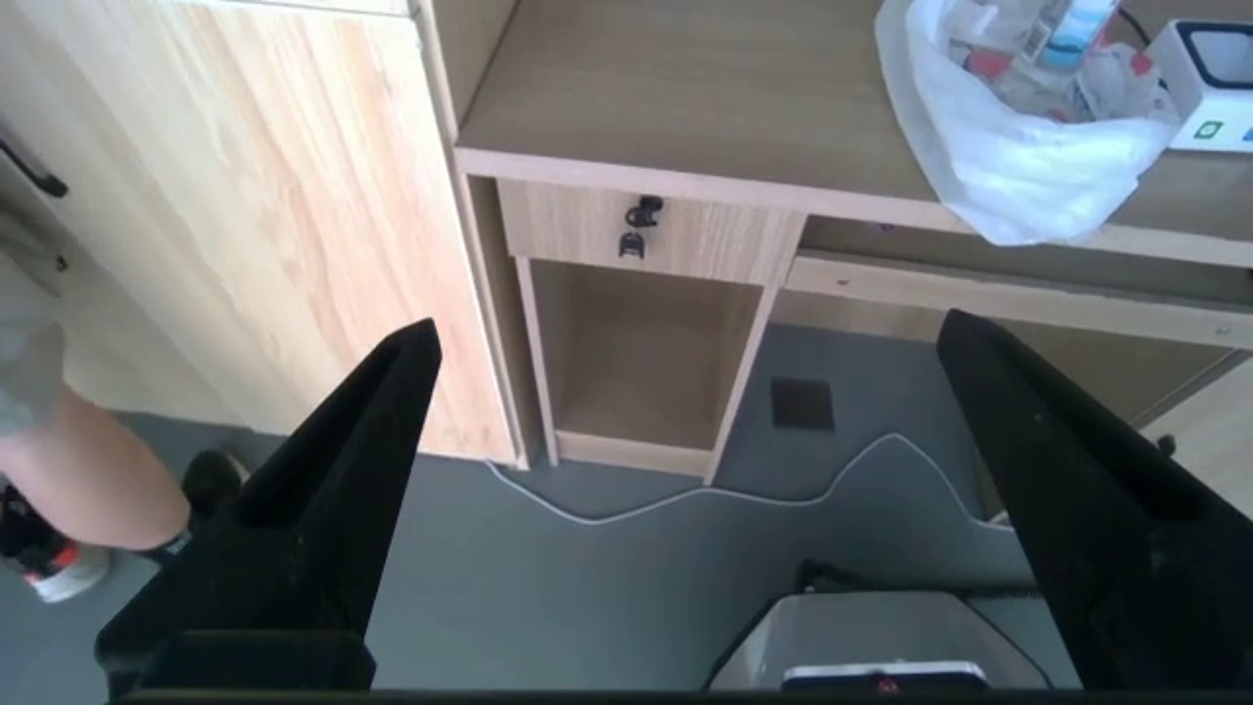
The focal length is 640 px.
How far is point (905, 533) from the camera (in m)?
1.117
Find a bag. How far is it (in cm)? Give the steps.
Position in the image: (1032, 177)
Edge pixels: (888, 89), (1136, 184)
Apparent size = √((1136 − 888)² + (184 − 89)²) = 266 px
Actual size ≈ 21.6 cm
Depth = focal length × actual size / apparent size = 640 × 21.6 / 266 = 52.0 cm
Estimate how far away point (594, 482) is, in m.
1.151
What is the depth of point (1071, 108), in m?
0.627
